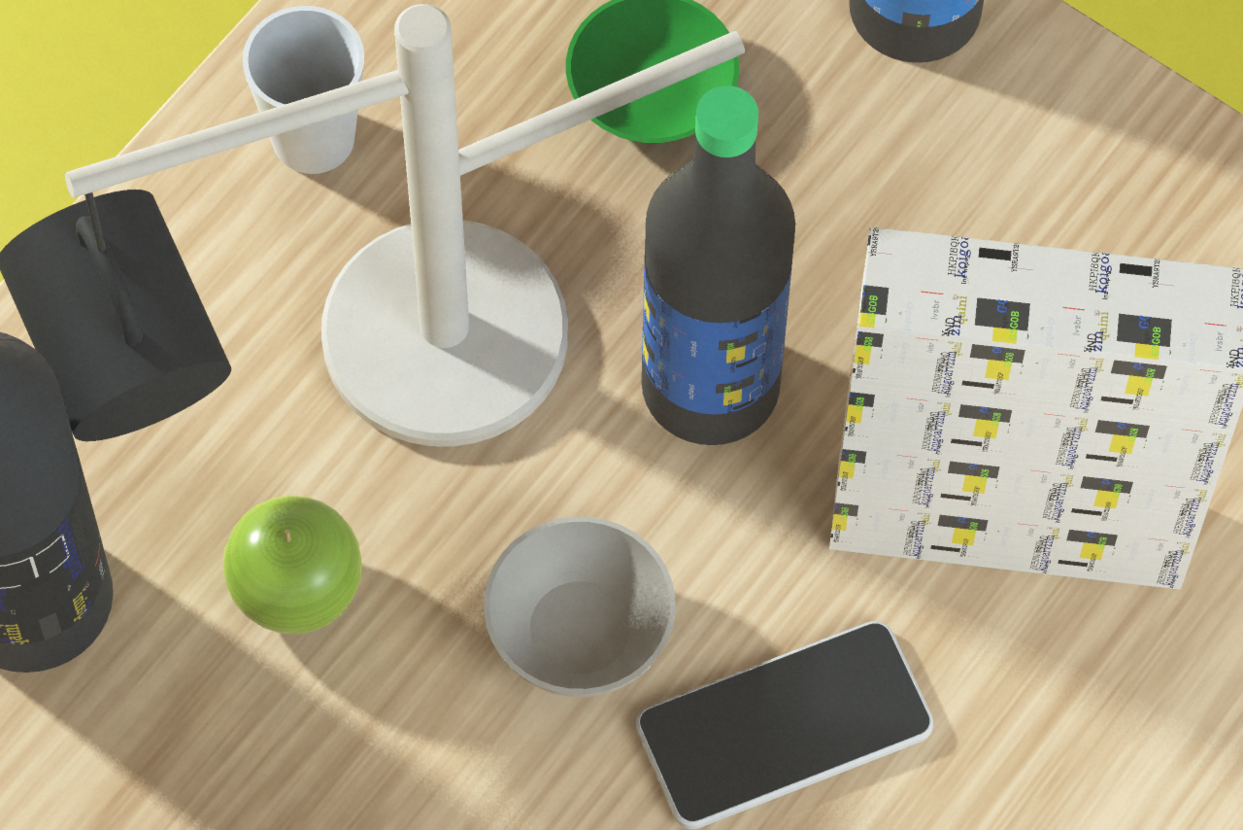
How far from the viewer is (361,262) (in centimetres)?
226.8

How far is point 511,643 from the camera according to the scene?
217.3 cm

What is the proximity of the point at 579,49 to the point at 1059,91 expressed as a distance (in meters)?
0.273

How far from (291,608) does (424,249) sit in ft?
0.653

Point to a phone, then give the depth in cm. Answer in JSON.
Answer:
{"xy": [784, 724], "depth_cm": 216.2}

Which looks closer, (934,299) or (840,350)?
(934,299)

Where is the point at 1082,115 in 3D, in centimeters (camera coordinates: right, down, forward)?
(26.0, -16.9, 232.7)

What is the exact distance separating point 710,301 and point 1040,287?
189 millimetres

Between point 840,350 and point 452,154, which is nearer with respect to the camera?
point 452,154

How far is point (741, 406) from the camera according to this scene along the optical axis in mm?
2201

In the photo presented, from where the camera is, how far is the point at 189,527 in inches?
87.26

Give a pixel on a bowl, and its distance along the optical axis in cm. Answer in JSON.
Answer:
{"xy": [638, 47], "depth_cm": 233.9}

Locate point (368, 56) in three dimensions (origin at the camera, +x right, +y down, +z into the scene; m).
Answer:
(-0.143, -0.203, 2.339)

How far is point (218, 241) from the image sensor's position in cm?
228.9

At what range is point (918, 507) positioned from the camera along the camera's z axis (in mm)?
2149

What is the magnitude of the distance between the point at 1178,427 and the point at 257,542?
1.577ft

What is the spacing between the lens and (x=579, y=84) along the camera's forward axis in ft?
7.591

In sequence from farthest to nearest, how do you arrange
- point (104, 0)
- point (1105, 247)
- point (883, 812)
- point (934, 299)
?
point (104, 0) > point (1105, 247) > point (883, 812) > point (934, 299)

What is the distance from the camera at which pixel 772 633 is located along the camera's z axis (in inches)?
86.33
